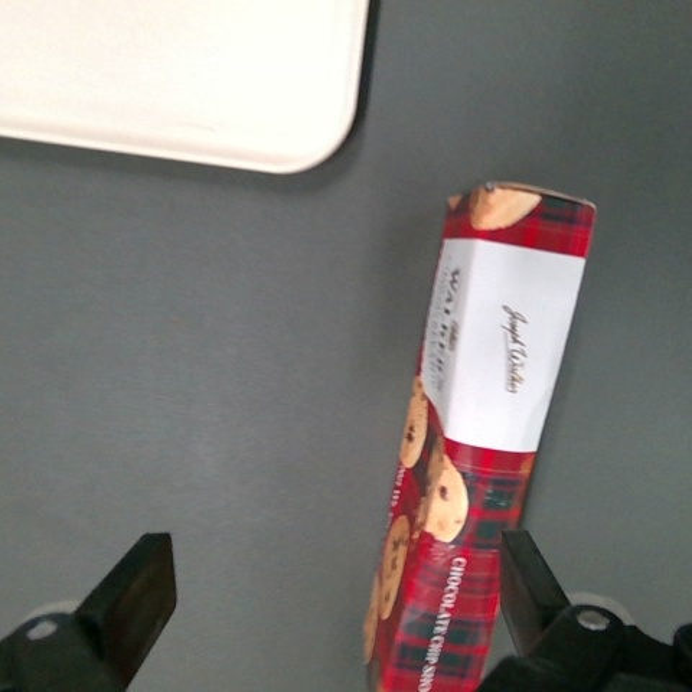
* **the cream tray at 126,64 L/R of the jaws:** left
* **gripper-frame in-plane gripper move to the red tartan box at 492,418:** right: 0.057 metres, up: 0.020 metres
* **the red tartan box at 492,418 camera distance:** 0.208 metres
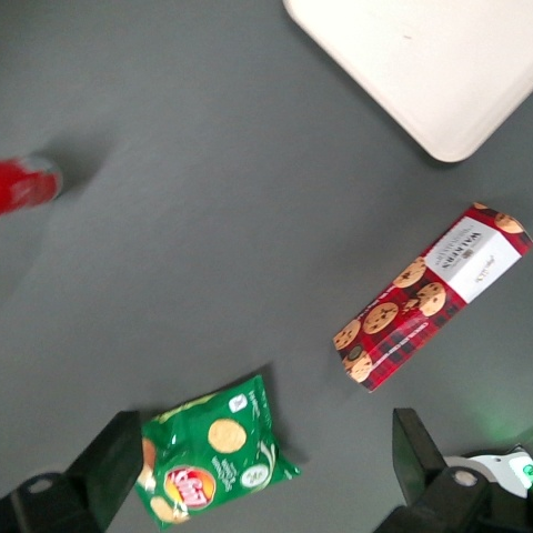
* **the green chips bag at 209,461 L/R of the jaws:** left
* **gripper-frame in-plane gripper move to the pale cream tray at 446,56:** right: 0.176 metres, up: 0.231 metres
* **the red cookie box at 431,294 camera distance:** 0.452 metres
